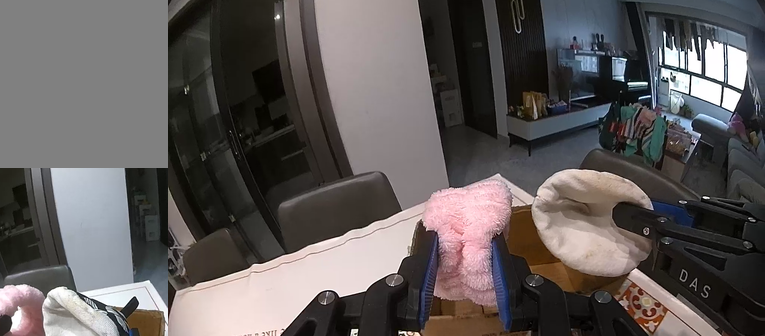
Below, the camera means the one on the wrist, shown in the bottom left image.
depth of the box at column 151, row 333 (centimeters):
26
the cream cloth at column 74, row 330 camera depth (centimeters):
13
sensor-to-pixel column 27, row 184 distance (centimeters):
148
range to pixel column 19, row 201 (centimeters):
331
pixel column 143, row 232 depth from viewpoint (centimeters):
342
